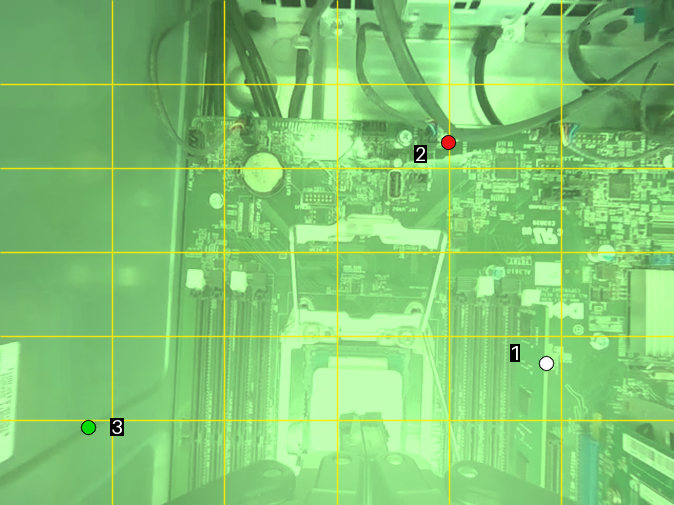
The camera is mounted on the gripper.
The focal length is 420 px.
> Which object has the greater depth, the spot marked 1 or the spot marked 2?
spot marked 2
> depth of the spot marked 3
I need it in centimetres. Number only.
14.2
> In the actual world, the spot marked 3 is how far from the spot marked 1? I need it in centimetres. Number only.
17.7
